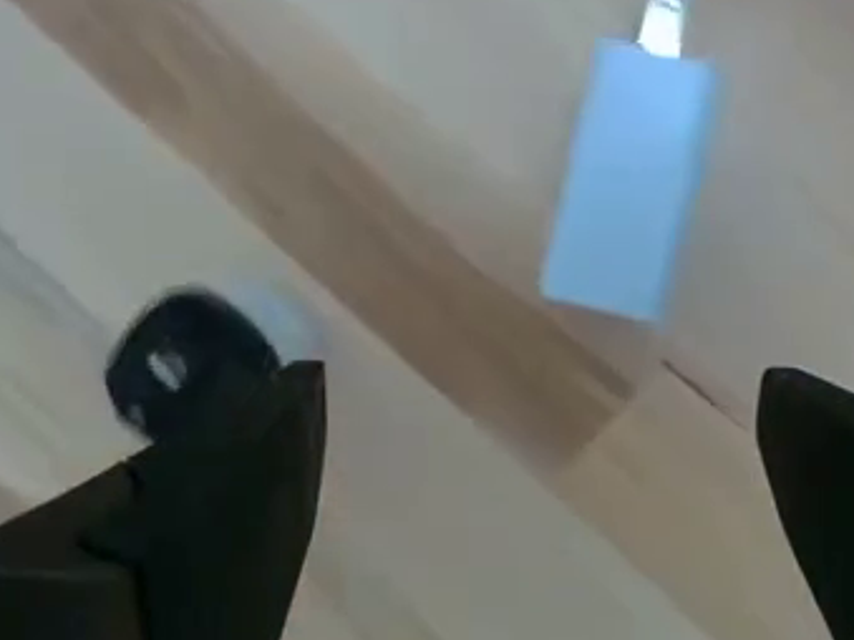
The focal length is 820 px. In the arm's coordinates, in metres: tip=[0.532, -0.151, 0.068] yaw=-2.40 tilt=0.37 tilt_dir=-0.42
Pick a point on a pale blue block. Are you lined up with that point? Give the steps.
Pale blue block: pixel (633, 180)
Where the gripper would land: (569, 334)
Gap right in the picture ≈ 0.013 m
Gap up in the picture ≈ 0.032 m
Picture right, in the arm's axes = (cos(yaw), sin(yaw)) = (cos(-2.40), sin(-2.40)) = (-0.737, -0.675)
Picture up, in the arm's axes = (-sin(yaw), cos(yaw)) = (0.675, -0.737)
Move = gap right × picture right + gap up × picture up = 0.013 × (-0.737, -0.675) + 0.032 × (0.675, -0.737) = (0.012, -0.032) m
Target = tip + move = (0.532, -0.151) + (0.012, -0.032) = (0.544, -0.183) m
Distance to move = √(0.012² + (-0.032)²) = 0.034 m
Lined up (within 0.02 m)? 0.034 ≥ 0.02, so no
